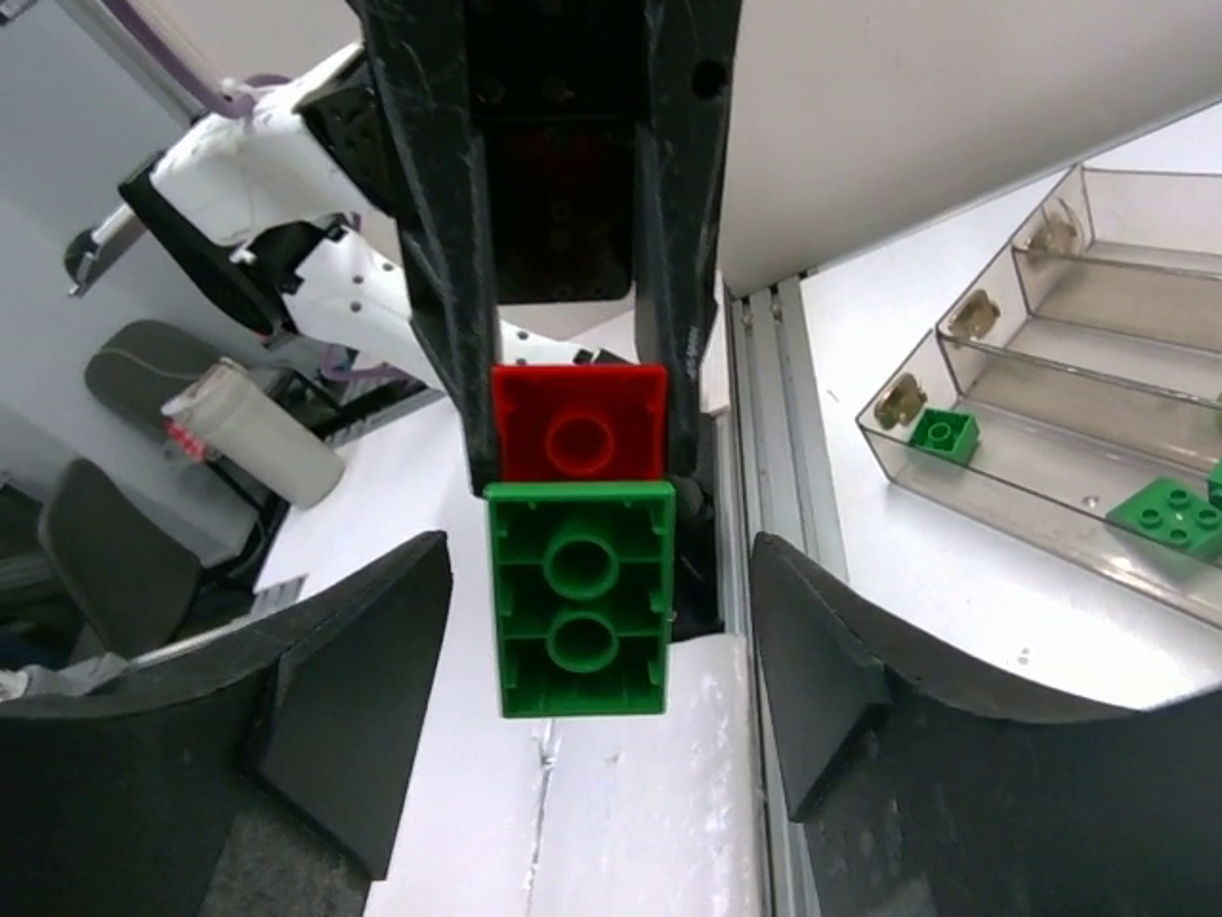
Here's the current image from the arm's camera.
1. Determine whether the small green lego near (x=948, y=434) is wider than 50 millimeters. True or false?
false
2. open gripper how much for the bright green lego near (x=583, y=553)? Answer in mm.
32
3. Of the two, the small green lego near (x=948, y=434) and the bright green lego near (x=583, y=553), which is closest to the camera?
bright green lego
